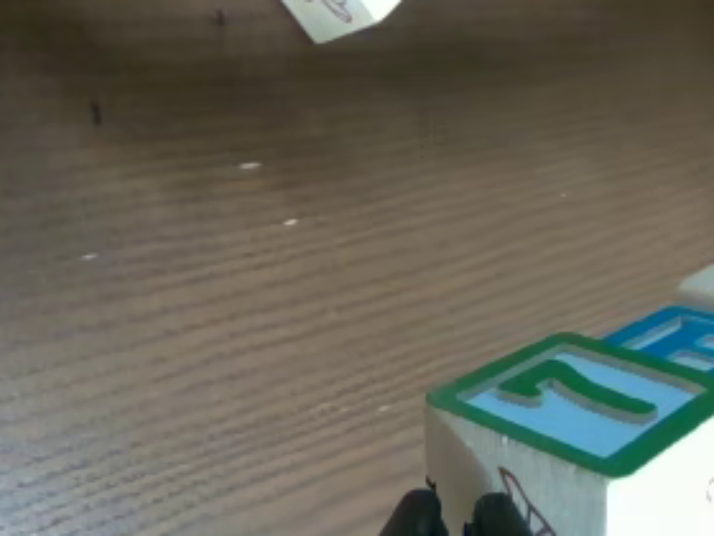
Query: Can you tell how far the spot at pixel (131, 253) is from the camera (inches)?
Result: 7.6 in
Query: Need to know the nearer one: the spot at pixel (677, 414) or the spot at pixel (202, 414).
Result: The spot at pixel (677, 414)
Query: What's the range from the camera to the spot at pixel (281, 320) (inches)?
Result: 8.4 in
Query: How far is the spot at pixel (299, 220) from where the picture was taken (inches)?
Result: 8.5 in
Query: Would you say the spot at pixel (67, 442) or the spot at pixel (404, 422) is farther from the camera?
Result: The spot at pixel (404, 422)
